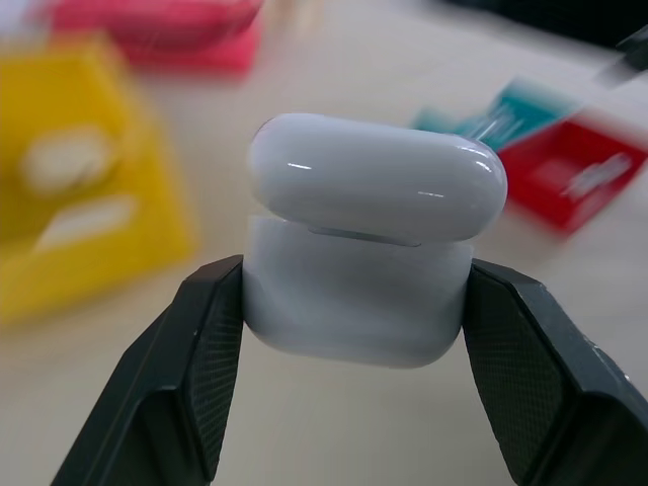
the spot at pixel (596, 199) depth from viewpoint (cm):
28.7
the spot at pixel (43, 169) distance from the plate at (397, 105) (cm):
No plate visible
estimated depth of the case at (372, 240) (cm):
8.5
the spot at pixel (409, 272) z-depth (cm):
8.5
